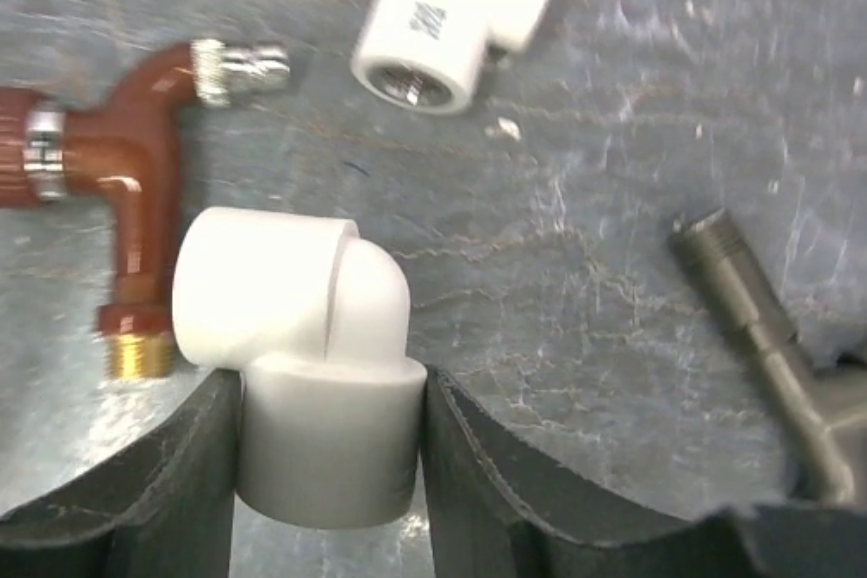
I'm wondering how far the brown faucet @ (12,149) is from the white elbow fitting @ (288,301).
approx. 11.5 centimeters
Jaw opening for the white elbow fitting @ (288,301)?
approx. 4.8 centimeters
I'd like the distance from the camera to the brown faucet @ (12,149).
approx. 19.2 centimeters
How much distance separates the camera from the white elbow fitting @ (288,301)?
approx. 12.7 centimeters
